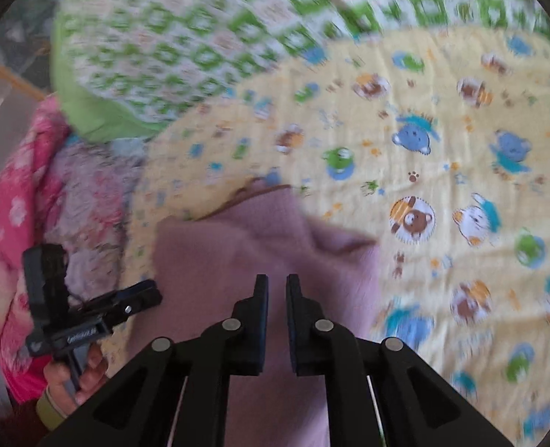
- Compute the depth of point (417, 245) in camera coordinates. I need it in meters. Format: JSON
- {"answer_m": 0.127}
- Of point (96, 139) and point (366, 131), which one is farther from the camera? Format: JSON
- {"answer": "point (96, 139)"}
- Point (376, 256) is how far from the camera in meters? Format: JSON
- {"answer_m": 0.137}
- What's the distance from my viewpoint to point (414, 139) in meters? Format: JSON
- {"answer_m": 0.131}
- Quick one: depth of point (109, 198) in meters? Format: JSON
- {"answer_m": 0.438}
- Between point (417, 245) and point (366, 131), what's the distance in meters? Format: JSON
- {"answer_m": 0.090}
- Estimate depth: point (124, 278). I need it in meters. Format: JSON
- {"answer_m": 0.412}
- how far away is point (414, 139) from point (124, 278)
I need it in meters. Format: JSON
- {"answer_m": 0.541}
